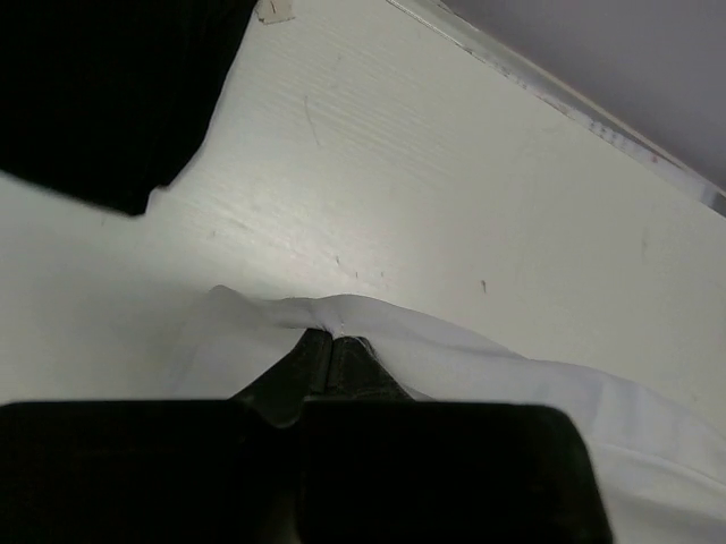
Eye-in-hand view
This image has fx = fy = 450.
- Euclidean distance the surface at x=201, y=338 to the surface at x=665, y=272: 42.5 centimeters.
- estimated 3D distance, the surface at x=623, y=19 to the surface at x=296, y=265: 29.4 centimeters.
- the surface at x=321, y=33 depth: 33.3 centimeters.
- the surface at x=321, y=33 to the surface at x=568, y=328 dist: 32.1 centimeters.
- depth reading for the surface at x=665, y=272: 42.4 centimeters.
